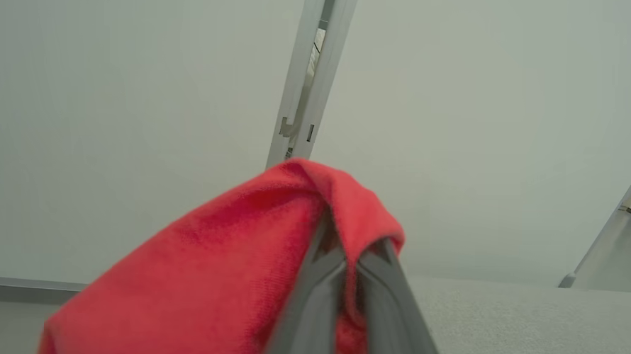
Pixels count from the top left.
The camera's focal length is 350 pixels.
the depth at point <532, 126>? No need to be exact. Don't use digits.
Eighty-one centimetres
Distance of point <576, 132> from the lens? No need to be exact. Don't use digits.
Eighty-four centimetres
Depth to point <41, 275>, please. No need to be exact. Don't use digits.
Seventy-two centimetres
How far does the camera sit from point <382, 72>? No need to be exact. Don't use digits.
Sixty-nine centimetres
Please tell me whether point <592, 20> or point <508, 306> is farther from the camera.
Point <592, 20>
